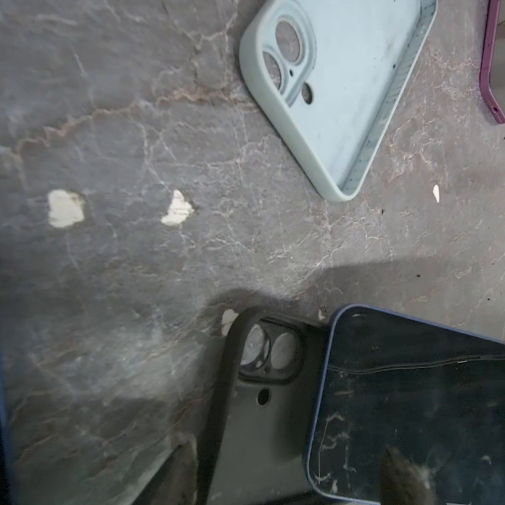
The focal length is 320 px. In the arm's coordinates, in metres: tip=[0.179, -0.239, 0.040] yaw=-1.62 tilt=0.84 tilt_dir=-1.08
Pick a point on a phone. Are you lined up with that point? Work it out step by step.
Phone: at (455, 415)
Spot straight below the gripper: (229, 424)
Offset right in the picture: about 0.083 m
Offset up in the picture: about -0.009 m (measured parallel to the ground, though from here the point appears above the landing spot)
Picture right, in the arm's axes = (cos(yaw), sin(yaw)) = (cos(-1.62), sin(-1.62)) = (-0.049, -0.999)
Picture up, in the arm's axes = (-sin(yaw), cos(yaw)) = (0.999, -0.049)
Move = offset right * picture right + offset up * picture up = 0.083 * (-0.049, -0.999) + (-0.009) * (0.999, -0.049) = (-0.013, -0.082) m
New position = tip + move = (0.179, -0.239) + (-0.013, -0.082) = (0.166, -0.321) m
Length of the move = sqrt((-0.013)^2 + (-0.082)^2) = 0.083 m
Lined up (within 0.02 m)? 0.083 >= 0.02, so no
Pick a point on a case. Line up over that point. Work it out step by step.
Case: at (255, 440)
Spot straight below the gripper: (229, 424)
Offset right in the picture: about 0.014 m
Offset up in the picture: about -0.012 m
Picture right, in the arm's axes = (cos(yaw), sin(yaw)) = (cos(-1.62), sin(-1.62)) = (-0.049, -0.999)
Picture up, in the arm's axes = (-sin(yaw), cos(yaw)) = (0.999, -0.049)
Move = offset right * picture right + offset up * picture up = 0.014 * (-0.049, -0.999) + (-0.012) * (0.999, -0.049) = (-0.013, -0.013) m
New position = tip + move = (0.179, -0.239) + (-0.013, -0.013) = (0.166, -0.252) m
Length of the move = sqrt((-0.013)^2 + (-0.013)^2) = 0.018 m
Lined up to begin with (within 0.02 m)? 0.018 < 0.02, so yes
